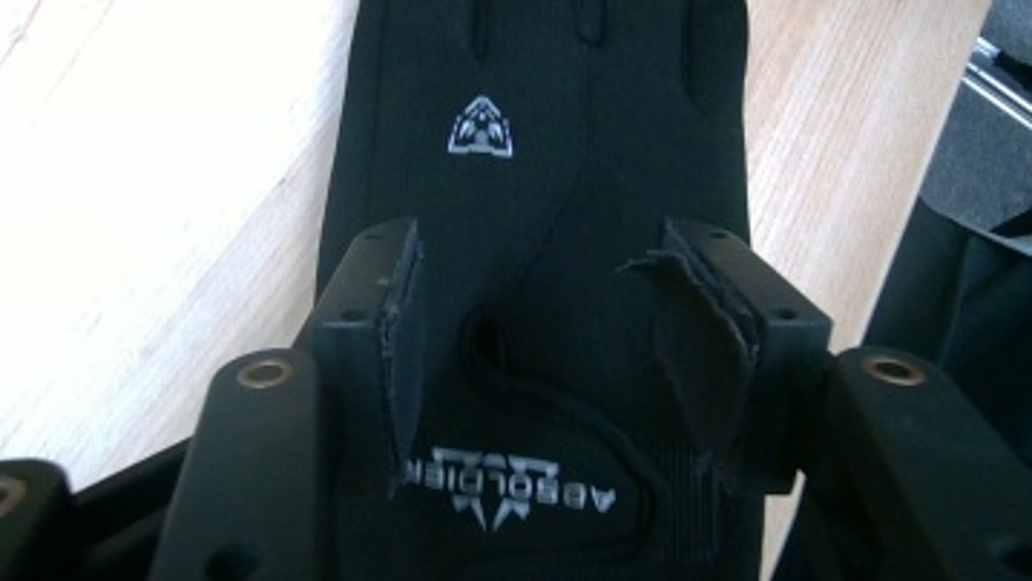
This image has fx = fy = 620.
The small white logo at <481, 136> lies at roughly five inches from the camera.
